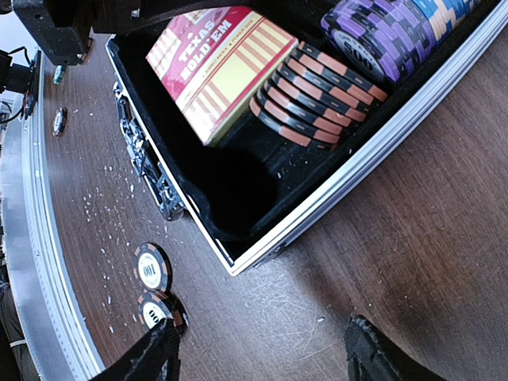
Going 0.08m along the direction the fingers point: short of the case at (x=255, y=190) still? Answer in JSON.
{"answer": false}

